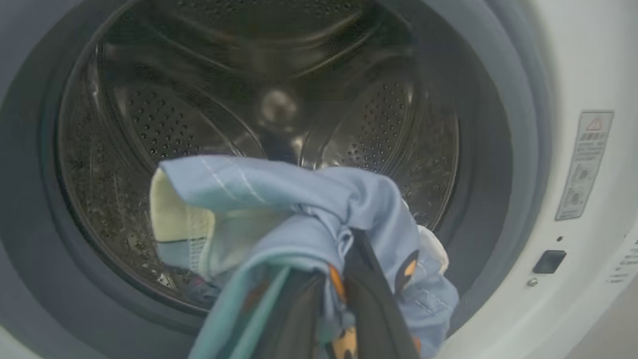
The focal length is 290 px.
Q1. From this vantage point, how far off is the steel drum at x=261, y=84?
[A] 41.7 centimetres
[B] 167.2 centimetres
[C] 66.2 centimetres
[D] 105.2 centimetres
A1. [A] 41.7 centimetres

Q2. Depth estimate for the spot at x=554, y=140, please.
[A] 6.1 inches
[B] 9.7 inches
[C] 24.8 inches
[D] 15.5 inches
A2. [A] 6.1 inches

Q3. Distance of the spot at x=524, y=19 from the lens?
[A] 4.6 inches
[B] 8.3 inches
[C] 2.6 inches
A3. [A] 4.6 inches

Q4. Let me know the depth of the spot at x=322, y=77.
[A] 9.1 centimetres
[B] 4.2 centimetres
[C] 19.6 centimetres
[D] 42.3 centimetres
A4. [D] 42.3 centimetres

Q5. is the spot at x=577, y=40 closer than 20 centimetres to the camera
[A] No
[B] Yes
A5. [B] Yes

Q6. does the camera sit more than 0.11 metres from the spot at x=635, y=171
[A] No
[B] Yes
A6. [B] Yes

